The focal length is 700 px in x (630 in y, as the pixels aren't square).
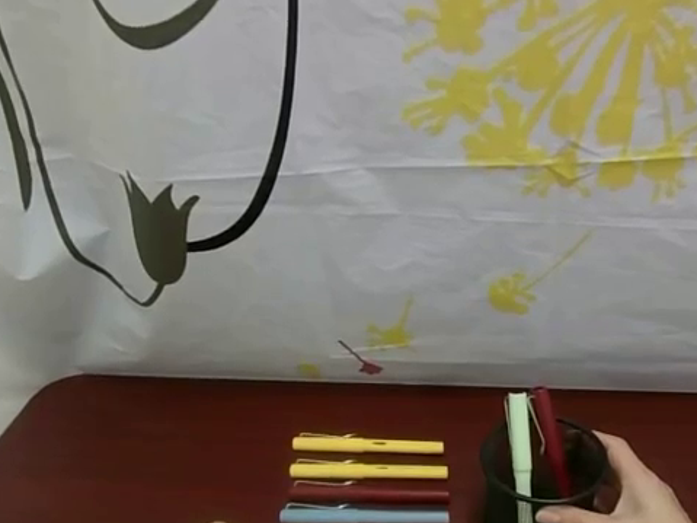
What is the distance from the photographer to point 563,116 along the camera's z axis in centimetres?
46.8

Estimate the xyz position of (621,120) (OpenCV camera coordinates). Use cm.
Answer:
(18.0, -10.2, 46.5)

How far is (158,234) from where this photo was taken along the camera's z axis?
1.870 feet

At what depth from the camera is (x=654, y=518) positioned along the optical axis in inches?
16.32

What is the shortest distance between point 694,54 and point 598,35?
0.06 metres

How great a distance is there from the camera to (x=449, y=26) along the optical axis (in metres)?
0.45

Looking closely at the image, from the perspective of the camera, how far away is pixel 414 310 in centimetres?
59.4

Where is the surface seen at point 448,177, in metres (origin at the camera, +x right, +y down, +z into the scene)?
(0.072, -0.066, 0.509)

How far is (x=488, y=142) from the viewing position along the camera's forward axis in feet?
1.60

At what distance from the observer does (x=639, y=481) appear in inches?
17.21

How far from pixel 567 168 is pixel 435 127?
0.10 m

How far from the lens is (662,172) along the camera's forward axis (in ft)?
1.58

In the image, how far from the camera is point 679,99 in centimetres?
45.3

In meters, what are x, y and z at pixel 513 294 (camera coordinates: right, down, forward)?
(0.135, 0.030, 0.562)
